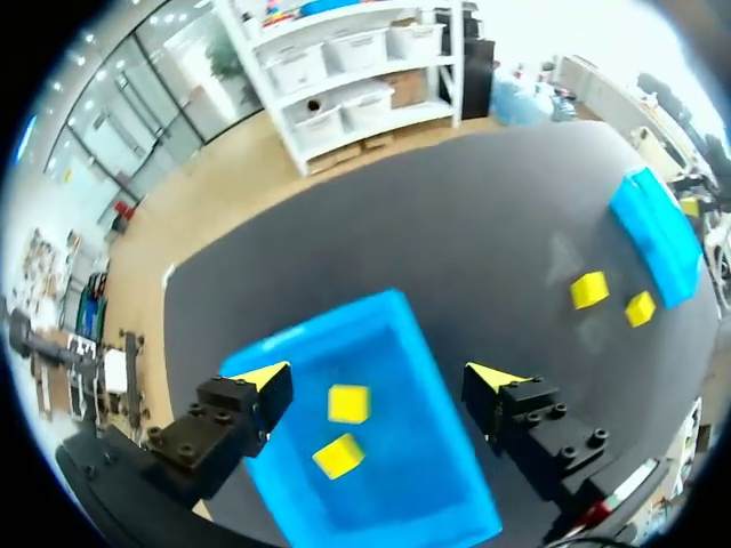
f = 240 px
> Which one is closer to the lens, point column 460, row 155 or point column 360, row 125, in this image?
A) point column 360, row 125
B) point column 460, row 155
B
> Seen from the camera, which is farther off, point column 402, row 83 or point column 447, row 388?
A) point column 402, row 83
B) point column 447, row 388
A
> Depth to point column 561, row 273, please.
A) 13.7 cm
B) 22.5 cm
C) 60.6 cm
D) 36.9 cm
B
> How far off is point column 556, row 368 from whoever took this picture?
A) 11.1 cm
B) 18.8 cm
B
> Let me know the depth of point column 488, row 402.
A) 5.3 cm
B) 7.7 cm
B
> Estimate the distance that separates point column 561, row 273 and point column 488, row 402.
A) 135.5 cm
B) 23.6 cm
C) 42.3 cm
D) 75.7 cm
B
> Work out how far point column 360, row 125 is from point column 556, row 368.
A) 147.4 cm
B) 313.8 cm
A
